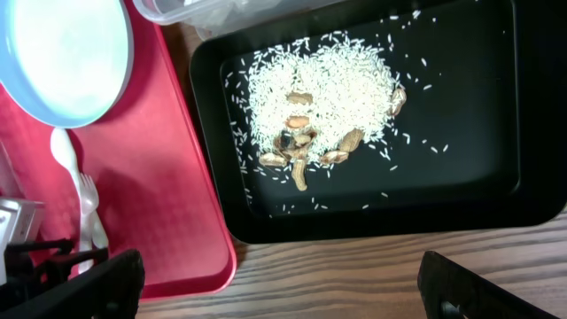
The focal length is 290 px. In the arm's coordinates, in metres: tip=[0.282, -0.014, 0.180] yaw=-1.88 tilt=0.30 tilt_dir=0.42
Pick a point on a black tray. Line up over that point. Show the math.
Black tray: at (487, 185)
Spot straight below the gripper: (321, 157)
Error right in the picture: about 0.144 m
Error up in the picture: about -0.019 m
Picture right, in the arm's axes = (cos(yaw), sin(yaw)) = (cos(-1.88), sin(-1.88)) = (-0.304, -0.953)
Picture up, in the arm's axes = (-sin(yaw), cos(yaw)) = (0.953, -0.304)
Move = error right * picture right + error up * picture up = 0.144 * (-0.304, -0.953) + (-0.019) * (0.953, -0.304) = (-0.062, -0.131) m
Goal = tip + move = (0.282, -0.014) + (-0.062, -0.131) = (0.220, -0.145) m
Distance to move = sqrt((-0.062)^2 + (-0.131)^2) = 0.145 m
Lined up before the move (within 0.02 m)? 0.145 >= 0.02, so no
